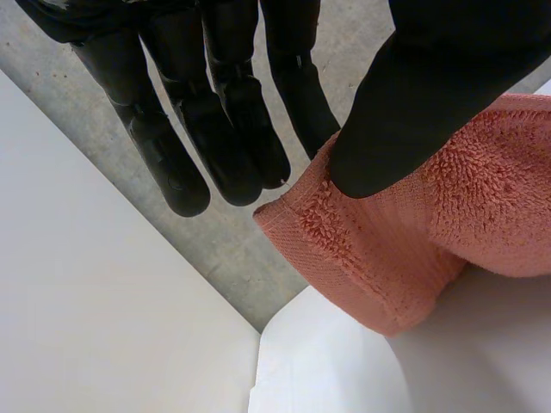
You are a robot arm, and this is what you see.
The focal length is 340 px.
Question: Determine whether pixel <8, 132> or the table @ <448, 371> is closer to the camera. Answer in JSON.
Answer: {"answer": "table @ <448, 371>"}

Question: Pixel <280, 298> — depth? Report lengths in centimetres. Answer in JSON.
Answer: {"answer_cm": 62}

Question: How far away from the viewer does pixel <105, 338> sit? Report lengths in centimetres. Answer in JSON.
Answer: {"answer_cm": 33}

